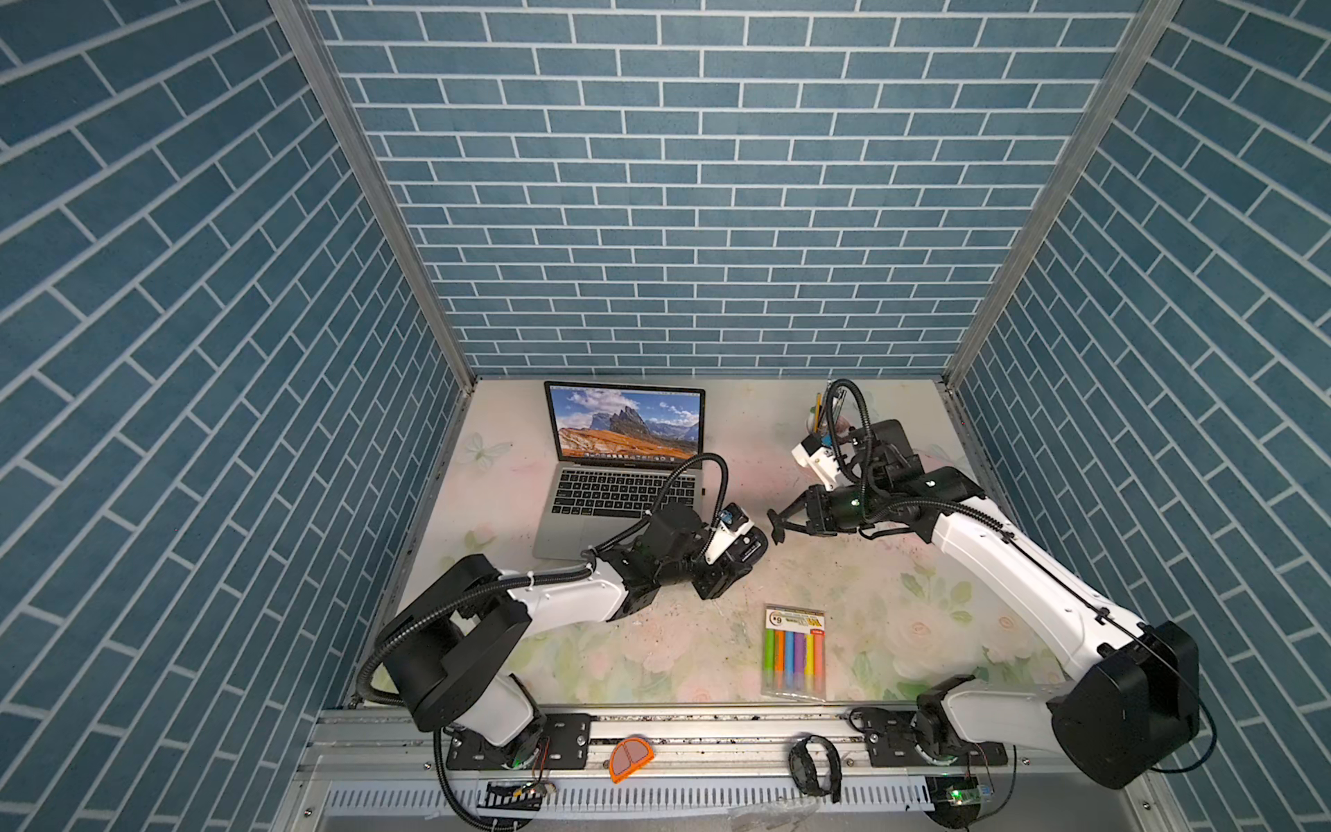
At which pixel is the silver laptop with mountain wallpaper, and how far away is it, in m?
(613, 451), 1.036 m
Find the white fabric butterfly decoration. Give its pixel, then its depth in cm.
(473, 441), 111.5 cm
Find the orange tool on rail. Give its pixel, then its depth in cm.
(629, 756), 71.3 cm
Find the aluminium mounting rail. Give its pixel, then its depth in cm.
(795, 767), 72.5 cm
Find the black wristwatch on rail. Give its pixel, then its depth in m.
(804, 770), 0.693 m
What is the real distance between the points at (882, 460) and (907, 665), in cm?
41.9
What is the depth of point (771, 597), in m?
0.901
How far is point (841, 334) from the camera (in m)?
1.175
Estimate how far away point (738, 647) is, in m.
0.846
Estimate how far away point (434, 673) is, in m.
0.436
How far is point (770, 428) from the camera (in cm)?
114.8
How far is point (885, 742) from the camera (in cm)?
75.0
